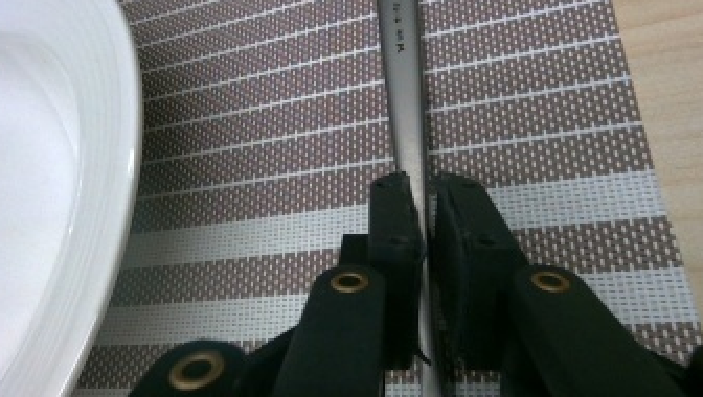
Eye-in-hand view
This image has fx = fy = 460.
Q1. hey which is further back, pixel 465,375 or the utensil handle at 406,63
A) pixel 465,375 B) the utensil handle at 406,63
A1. B) the utensil handle at 406,63

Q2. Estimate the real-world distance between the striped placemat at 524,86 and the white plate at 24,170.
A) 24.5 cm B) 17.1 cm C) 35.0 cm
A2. B) 17.1 cm

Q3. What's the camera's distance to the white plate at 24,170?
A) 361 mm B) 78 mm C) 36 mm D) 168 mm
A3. D) 168 mm

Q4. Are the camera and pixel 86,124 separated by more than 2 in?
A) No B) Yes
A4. B) Yes

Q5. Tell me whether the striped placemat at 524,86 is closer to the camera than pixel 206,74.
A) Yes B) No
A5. A) Yes

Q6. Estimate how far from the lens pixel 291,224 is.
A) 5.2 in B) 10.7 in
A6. A) 5.2 in

